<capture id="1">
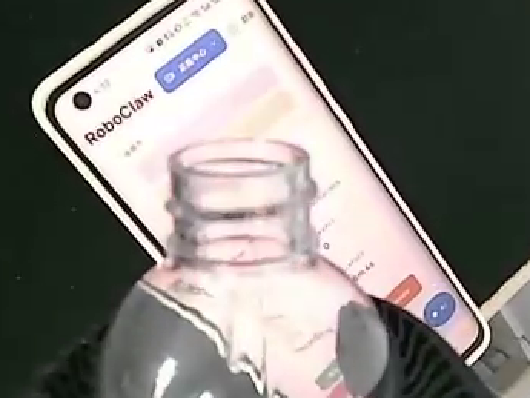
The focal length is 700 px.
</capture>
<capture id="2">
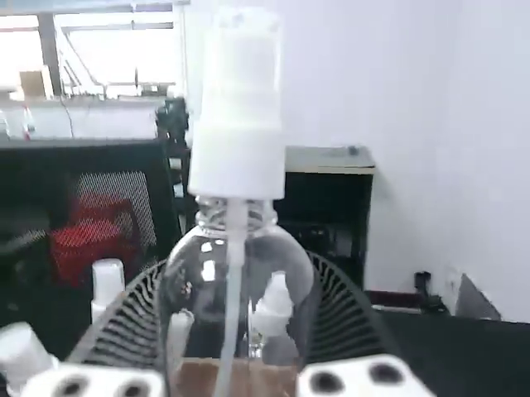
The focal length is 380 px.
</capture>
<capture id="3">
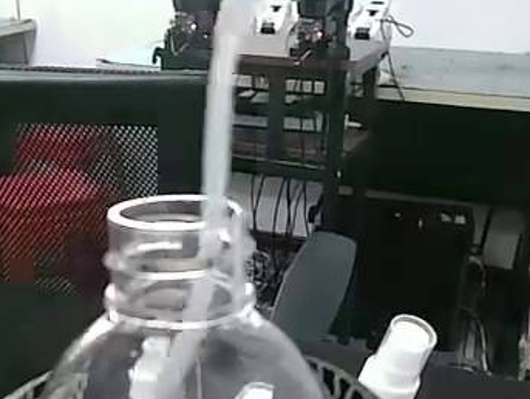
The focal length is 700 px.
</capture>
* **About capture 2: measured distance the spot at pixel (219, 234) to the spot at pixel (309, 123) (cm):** 204
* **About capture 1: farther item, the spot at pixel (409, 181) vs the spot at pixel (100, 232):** spot at pixel (409, 181)
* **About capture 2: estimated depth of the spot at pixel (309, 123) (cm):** 207
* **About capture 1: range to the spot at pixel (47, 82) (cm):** 21
